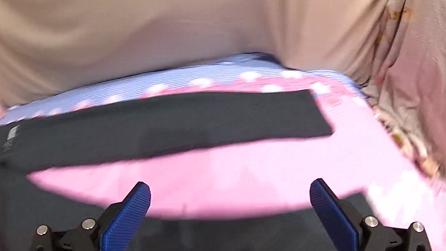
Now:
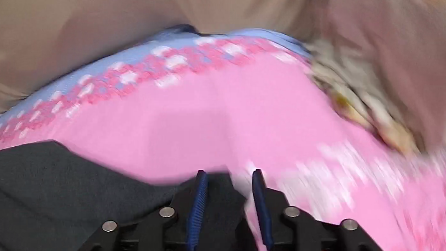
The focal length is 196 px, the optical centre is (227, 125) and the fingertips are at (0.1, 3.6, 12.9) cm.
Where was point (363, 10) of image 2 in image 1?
[421, 74]
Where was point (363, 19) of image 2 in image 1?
[419, 81]
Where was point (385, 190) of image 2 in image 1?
[423, 201]
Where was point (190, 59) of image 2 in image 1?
[287, 91]
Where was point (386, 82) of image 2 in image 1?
[425, 127]
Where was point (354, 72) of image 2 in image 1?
[405, 117]
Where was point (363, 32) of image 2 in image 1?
[417, 89]
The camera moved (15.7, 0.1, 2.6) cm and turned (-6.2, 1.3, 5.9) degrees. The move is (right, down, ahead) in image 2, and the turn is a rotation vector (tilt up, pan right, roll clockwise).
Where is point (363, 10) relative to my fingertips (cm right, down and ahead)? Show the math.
Match in image 1: (421, 74)
Lens distortion: too large to triangulate
Depth ~ 18.2 cm
Right of the camera ~ 18.3 cm
Down from the camera ~ -15.5 cm
Offset = (right, down, depth) - fingertips = (18.3, -15.5, 18.2) - (0.1, 3.6, 12.9) = (18.2, -19.1, 5.3) cm
Between the fingers? no
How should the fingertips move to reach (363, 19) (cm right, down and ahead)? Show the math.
Match in image 1: (419, 81)
Lens distortion: too large to triangulate
Depth ~ 19.2 cm
Right of the camera ~ 18.7 cm
Down from the camera ~ -14.6 cm
Offset = (right, down, depth) - fingertips = (18.7, -14.6, 19.2) - (0.1, 3.6, 12.9) = (18.6, -18.2, 6.3) cm
Between the fingers? no
